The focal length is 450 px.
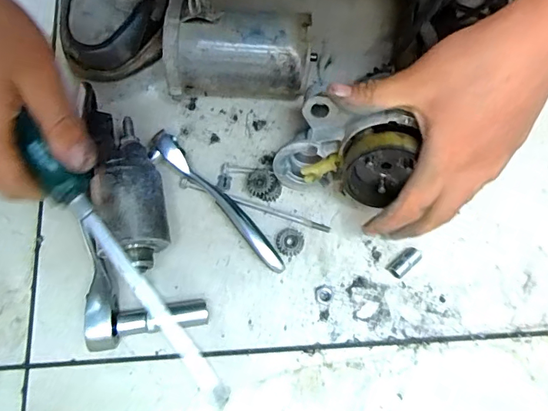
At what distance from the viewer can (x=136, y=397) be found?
0.32 metres

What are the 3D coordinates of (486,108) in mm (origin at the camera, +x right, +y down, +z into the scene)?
(120, -55, 259)

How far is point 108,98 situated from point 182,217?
13.1 cm

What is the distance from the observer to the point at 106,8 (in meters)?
0.36

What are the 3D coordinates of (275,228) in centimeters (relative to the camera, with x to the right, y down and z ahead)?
(0.1, 1.9, 36.0)

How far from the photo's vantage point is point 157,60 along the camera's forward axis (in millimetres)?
401

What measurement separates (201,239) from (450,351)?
20.8 cm

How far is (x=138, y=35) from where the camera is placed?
1.219ft

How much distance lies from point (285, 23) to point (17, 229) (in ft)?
0.87

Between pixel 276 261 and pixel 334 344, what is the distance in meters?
0.07

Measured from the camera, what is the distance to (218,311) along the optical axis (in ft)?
1.11

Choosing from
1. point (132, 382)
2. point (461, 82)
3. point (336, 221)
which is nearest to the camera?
point (461, 82)

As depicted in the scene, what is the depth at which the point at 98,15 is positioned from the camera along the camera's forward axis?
0.36 m

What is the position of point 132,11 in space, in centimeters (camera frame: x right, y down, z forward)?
(-11.7, -16.0, 36.3)

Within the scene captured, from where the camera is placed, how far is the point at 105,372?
319mm

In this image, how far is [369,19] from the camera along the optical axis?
0.43m

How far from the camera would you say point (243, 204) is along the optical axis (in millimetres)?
363

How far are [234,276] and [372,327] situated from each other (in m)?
0.11

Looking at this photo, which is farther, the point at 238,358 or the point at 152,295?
the point at 238,358

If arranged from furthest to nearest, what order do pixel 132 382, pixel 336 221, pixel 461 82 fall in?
pixel 336 221
pixel 132 382
pixel 461 82

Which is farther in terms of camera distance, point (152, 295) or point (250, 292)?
point (250, 292)

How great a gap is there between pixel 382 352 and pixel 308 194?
134mm

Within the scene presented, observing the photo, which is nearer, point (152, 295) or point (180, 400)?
point (152, 295)
